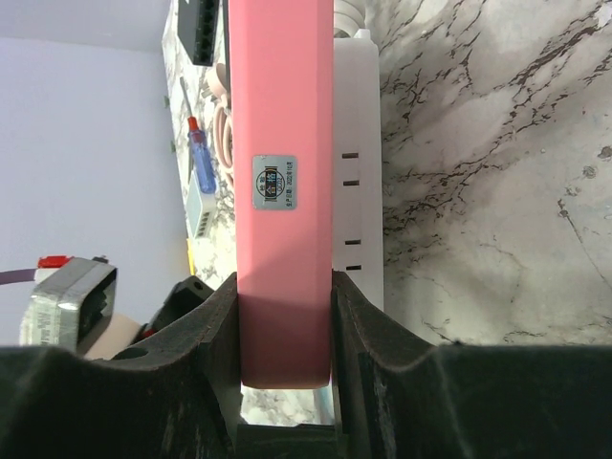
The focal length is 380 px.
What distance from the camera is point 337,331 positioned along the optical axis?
0.114 m

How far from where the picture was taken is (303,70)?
10.8 centimetres

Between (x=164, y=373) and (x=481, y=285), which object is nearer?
(x=164, y=373)

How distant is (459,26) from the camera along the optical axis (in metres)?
0.167

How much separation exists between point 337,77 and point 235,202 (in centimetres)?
8.4

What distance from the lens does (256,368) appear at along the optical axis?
0.399 ft

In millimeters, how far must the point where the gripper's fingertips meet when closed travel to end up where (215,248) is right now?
455

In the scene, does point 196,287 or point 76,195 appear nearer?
point 196,287

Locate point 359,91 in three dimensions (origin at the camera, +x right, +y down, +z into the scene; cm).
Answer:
(2.3, -6.4, 17.1)

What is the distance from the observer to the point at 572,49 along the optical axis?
0.130 metres

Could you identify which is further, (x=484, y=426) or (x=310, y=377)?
(x=310, y=377)

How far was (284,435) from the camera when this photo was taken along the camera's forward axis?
18.5 centimetres

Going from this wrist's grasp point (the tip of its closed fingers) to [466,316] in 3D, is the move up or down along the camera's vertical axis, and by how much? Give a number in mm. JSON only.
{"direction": "down", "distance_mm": 22}

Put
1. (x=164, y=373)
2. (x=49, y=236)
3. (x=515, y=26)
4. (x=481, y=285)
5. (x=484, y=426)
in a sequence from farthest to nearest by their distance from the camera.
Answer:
(x=49, y=236)
(x=481, y=285)
(x=515, y=26)
(x=164, y=373)
(x=484, y=426)

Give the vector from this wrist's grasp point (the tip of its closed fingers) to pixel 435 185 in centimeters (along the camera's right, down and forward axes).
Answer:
(7.0, -4.3, 4.1)

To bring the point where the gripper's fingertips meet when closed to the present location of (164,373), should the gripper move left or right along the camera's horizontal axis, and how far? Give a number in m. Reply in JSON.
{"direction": "left", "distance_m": 0.017}

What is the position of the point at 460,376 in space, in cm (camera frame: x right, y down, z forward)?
(1.3, 1.3, 3.3)

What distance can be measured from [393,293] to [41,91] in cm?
79.9

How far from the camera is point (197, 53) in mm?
466

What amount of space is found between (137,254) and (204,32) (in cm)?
47.5

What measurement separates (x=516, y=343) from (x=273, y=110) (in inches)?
5.56

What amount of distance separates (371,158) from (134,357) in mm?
137

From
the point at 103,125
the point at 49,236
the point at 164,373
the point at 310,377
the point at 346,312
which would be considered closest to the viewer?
the point at 164,373

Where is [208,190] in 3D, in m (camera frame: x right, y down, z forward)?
(-0.143, -0.059, 0.537)

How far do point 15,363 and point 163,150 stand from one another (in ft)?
2.750

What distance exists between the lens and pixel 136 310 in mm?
748

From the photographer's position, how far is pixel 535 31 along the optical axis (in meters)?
0.139
